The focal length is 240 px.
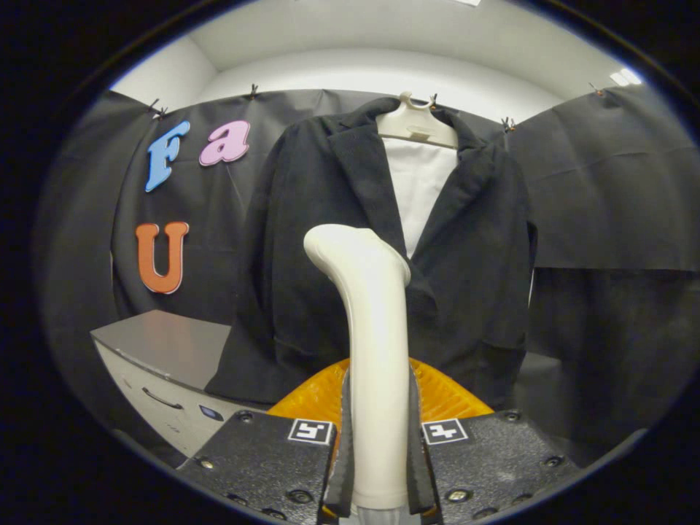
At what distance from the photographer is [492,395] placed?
9.12 inches

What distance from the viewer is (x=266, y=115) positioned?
2.304 feet

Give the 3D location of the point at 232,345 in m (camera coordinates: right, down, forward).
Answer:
(-0.179, 0.137, 0.297)

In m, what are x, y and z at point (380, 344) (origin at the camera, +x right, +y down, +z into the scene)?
(0.014, 0.045, 0.106)

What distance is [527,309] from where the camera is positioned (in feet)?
0.820

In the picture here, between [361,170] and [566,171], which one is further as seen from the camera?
[566,171]

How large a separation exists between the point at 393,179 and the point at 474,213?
0.382ft

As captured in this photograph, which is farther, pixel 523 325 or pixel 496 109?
pixel 496 109

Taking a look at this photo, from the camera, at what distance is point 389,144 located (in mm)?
280

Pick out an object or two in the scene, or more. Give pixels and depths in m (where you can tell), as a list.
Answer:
- pale hanger (415, 125)
- black cloth wall (625, 189)
- dark jacket (300, 302): 0.244 m
- grey cabinet (165, 350)

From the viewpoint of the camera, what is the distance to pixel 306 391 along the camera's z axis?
95 mm

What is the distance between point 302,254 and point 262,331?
0.519 feet

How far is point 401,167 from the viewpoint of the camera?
0.915 feet

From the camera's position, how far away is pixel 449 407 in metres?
0.073

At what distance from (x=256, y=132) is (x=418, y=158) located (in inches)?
29.25

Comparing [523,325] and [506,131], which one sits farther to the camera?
[506,131]

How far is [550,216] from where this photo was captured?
563 millimetres

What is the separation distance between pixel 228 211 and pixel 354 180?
634mm
